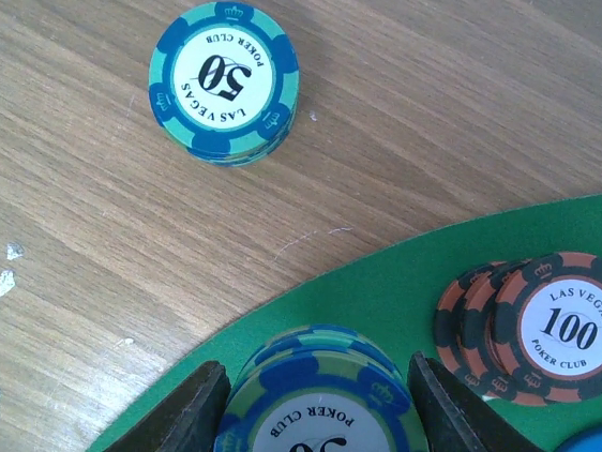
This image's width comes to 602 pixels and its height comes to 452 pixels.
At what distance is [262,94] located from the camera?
0.11 meters

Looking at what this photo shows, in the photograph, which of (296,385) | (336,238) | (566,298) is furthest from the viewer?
(336,238)

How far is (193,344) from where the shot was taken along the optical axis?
0.428 feet

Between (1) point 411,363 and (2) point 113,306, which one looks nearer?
(1) point 411,363

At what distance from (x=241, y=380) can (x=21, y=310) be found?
0.313ft

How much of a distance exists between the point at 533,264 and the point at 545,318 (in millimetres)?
15

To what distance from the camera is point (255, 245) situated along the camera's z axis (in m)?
0.13

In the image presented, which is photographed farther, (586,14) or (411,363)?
(586,14)

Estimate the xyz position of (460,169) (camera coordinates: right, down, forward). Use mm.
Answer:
(47, -17, 123)

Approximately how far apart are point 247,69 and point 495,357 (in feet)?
0.33

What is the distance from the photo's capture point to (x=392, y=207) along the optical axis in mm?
125

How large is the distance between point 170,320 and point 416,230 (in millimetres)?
80

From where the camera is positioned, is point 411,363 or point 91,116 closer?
point 411,363

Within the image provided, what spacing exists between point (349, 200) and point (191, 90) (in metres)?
0.05

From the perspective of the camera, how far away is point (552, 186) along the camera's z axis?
0.12 m

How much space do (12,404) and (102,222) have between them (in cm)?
6.7

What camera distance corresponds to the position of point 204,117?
11.2 cm

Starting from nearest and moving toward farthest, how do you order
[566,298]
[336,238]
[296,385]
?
[296,385]
[566,298]
[336,238]

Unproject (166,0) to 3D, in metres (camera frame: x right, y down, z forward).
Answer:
(-0.041, -0.068, 0.130)

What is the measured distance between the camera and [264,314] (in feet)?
0.42

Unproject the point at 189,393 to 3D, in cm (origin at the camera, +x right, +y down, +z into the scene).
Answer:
(-2.0, 3.1, 7.6)

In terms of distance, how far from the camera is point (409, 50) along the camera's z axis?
12.4 cm

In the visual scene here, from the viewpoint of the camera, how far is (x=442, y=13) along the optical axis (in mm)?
123
